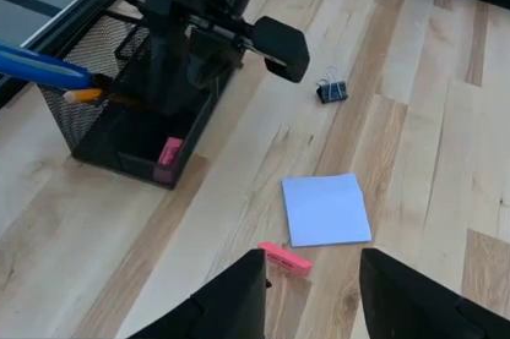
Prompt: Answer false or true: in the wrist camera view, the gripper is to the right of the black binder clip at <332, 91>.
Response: False.

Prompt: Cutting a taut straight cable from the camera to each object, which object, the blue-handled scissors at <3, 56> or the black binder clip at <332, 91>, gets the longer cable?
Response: The black binder clip.

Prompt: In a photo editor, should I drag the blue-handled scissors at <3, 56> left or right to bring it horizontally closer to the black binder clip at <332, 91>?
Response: Right.

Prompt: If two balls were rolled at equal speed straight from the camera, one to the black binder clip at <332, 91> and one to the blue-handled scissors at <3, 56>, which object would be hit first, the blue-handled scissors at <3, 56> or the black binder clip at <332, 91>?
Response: The blue-handled scissors.

